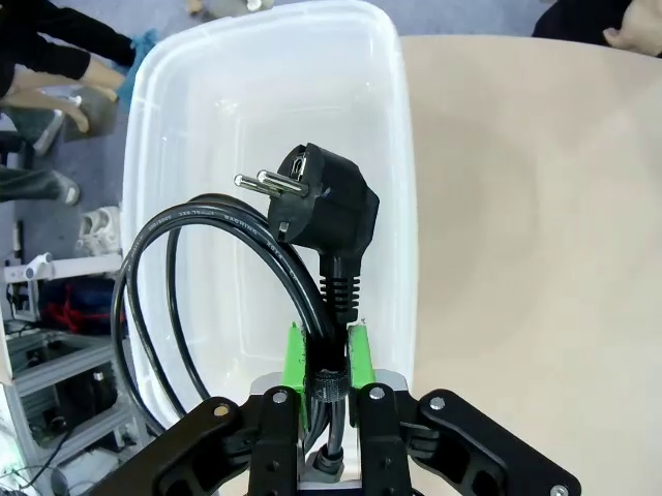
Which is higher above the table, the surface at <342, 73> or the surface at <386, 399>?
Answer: The surface at <386, 399>.
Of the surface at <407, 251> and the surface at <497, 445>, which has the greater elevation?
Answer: The surface at <497, 445>.
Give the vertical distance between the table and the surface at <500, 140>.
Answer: 0.0 cm.
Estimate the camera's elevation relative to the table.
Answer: 34.1 cm.
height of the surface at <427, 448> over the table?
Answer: 24.3 cm.
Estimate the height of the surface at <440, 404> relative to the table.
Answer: 24.0 cm.
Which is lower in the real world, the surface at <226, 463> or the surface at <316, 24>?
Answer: The surface at <316, 24>.
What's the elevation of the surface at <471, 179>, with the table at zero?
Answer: 0.0 cm.
